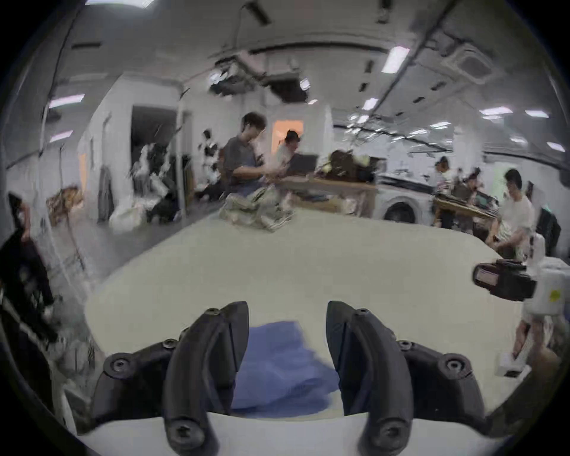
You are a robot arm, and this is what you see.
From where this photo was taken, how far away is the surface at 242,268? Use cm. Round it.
48 centimeters.
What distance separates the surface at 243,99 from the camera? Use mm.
4824 millimeters.
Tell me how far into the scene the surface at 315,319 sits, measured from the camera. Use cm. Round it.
33 centimeters.
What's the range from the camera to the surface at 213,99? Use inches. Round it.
156 inches.
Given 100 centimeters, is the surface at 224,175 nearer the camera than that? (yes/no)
No.
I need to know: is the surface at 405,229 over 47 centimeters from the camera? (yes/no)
Yes.
